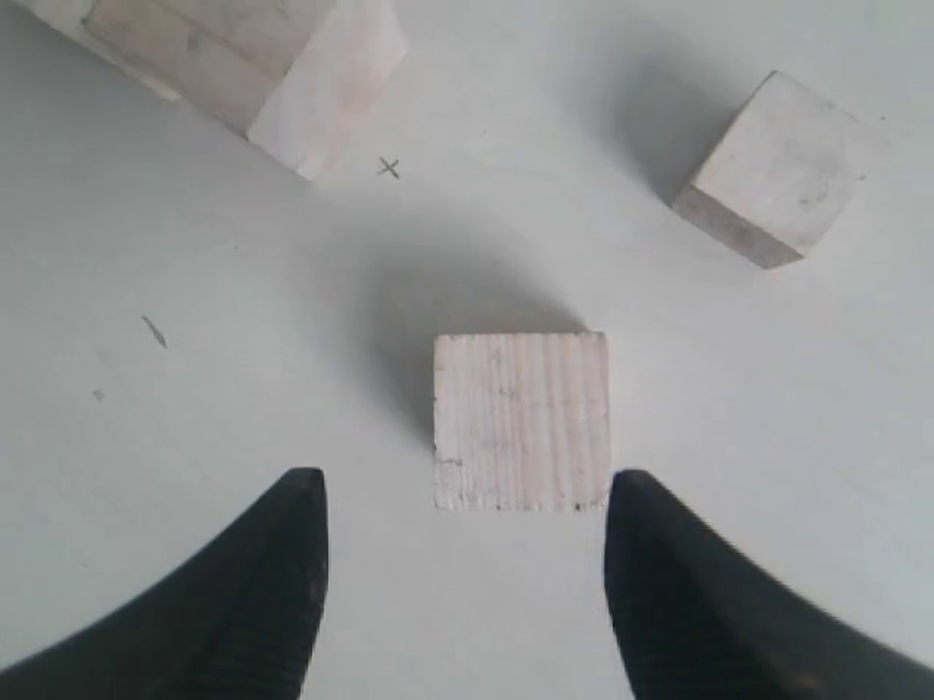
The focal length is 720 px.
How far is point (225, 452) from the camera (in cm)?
26.8
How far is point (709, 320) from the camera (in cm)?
24.4
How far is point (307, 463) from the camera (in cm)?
26.3
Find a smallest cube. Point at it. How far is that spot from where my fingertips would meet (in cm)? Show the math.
Where the fingertips would meet: at (461, 514), depth ≈ 12.0 cm
Smallest cube: at (774, 166), depth ≈ 20.4 cm
Forward = object depth − fingertip depth = 20.4 − 12.0 = 8.4 cm
Right of the fingertips ≈ 8.7 cm
Down from the fingertips ≈ -7.6 cm
Total distance = √(forward² + right² + down²) = √(8.4² + 8.7² + (-7.6)²) = 14.3 cm
